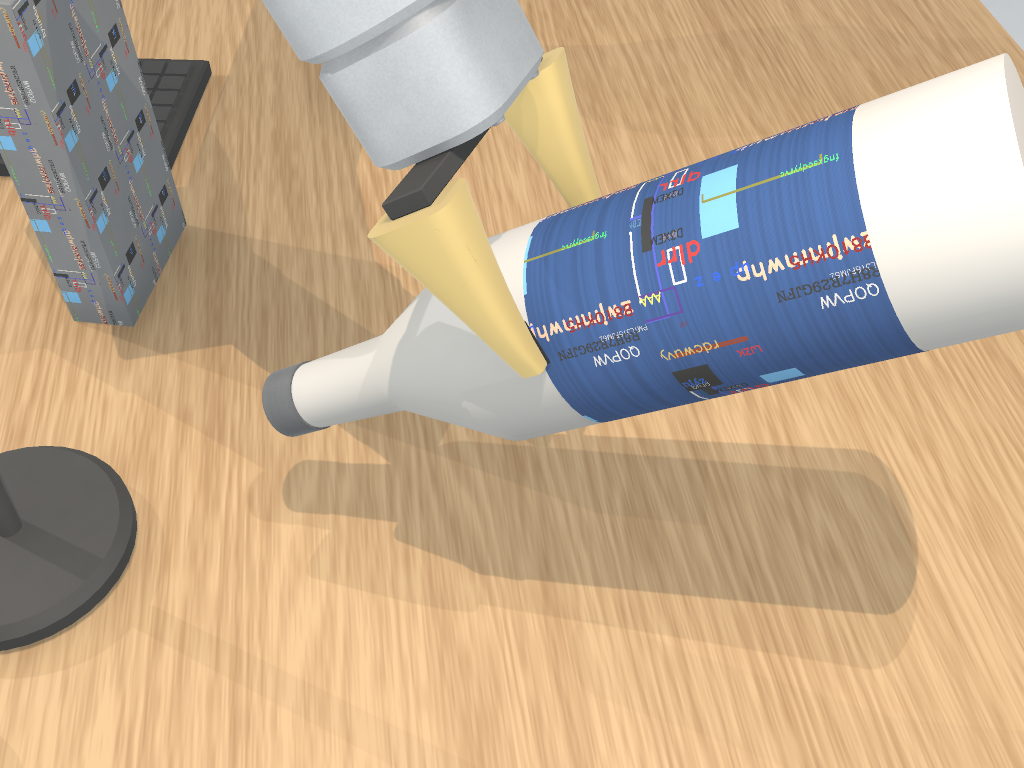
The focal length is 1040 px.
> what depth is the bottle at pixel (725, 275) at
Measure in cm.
30.3
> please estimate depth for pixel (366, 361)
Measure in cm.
40.9
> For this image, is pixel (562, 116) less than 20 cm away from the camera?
No
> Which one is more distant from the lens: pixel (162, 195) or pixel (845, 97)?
pixel (845, 97)
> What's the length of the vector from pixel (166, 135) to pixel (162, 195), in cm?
10.1
